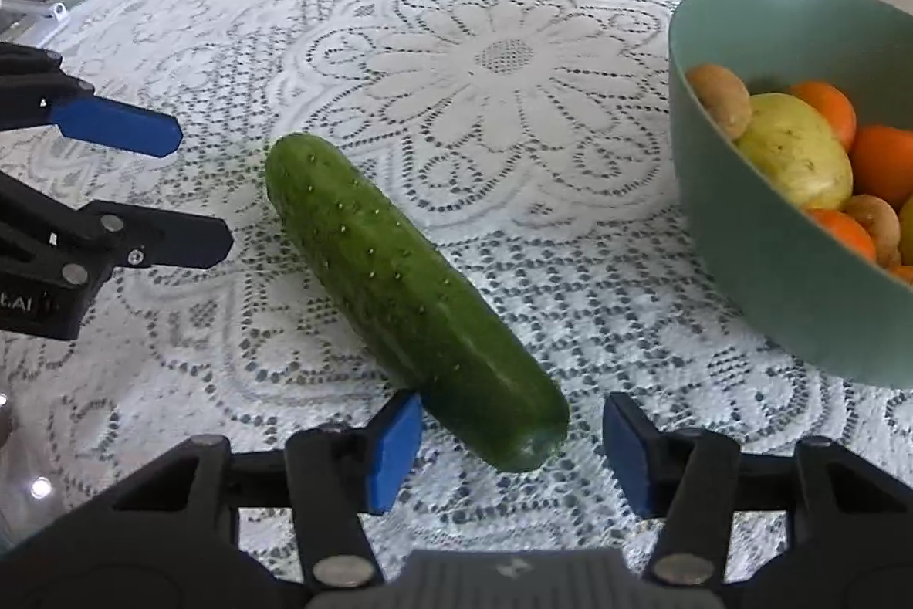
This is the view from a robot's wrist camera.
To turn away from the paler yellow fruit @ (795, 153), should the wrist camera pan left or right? left
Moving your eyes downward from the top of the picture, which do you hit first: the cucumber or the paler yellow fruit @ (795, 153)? the paler yellow fruit
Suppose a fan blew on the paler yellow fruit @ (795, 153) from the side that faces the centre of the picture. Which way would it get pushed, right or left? right
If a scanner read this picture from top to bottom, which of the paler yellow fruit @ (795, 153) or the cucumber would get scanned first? the paler yellow fruit
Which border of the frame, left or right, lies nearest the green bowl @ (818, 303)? right
